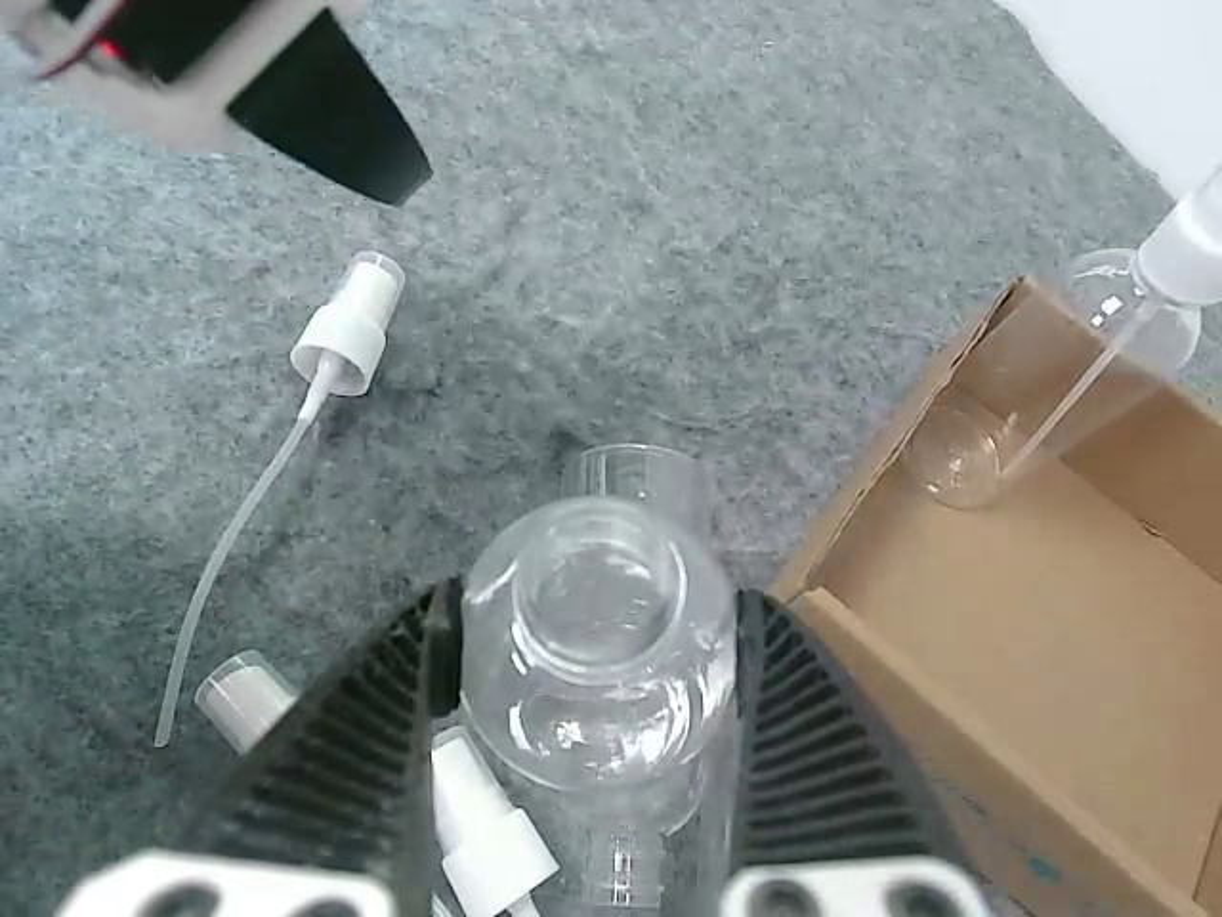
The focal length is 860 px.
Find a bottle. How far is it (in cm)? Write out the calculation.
Location: (1062, 367)
Edge pixels: (1038, 282), (1124, 411)
Apparent size = √((1124 - 1038)² + (411 - 282)²) = 155 px
Real size ≈ 4.7 cm
Distance = focal length · real size / apparent size = 860 · 4.7 / 155 = 26.1 cm
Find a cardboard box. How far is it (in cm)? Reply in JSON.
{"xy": [1033, 635], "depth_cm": 29.5}
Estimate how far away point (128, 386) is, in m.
0.239
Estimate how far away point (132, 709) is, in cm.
20.5
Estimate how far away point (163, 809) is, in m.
0.198
